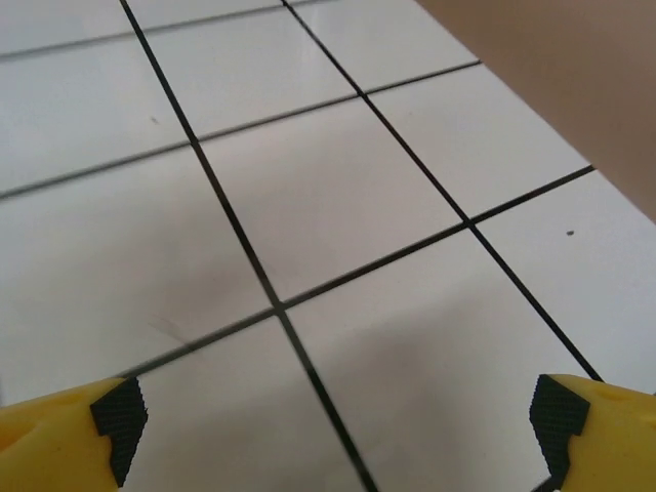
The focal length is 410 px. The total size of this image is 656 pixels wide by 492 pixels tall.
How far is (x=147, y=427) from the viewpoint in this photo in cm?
13.7

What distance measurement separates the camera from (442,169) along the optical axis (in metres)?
0.215

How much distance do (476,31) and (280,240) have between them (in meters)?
0.236

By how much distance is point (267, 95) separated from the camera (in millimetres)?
232

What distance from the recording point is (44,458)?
0.212 feet

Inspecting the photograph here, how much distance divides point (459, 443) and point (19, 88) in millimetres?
275

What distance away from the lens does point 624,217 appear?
20.8cm

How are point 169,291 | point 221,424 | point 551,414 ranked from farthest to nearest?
point 169,291
point 221,424
point 551,414

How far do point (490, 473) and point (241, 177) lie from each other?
0.162 m

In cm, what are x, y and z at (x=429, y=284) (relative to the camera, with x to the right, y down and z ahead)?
(4.5, 1.5, 17.7)

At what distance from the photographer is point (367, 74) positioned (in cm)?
25.2

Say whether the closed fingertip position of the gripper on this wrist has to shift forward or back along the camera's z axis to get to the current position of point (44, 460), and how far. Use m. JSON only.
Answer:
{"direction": "back", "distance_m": 0.029}

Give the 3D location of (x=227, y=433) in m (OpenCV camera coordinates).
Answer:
(-0.035, 0.063, 0.138)

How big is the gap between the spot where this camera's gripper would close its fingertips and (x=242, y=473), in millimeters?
63

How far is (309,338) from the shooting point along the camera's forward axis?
0.159 metres

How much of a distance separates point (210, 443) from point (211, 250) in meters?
0.077

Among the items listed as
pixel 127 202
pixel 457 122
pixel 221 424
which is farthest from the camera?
pixel 457 122

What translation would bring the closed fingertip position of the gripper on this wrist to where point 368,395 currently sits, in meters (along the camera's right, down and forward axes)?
(0.013, 0.019, 0.057)

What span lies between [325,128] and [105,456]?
7.24 inches

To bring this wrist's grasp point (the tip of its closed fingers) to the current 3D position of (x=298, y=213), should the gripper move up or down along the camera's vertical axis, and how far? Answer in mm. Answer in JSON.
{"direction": "up", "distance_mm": 52}

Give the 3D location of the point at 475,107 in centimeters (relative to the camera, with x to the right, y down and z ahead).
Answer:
(9.0, -8.7, 24.5)

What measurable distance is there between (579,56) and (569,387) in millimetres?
259

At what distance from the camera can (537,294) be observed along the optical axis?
0.588 feet

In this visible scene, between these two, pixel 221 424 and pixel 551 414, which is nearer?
pixel 551 414

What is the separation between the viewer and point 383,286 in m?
0.174

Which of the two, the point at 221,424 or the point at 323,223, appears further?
the point at 323,223

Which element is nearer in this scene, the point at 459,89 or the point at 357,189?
the point at 357,189
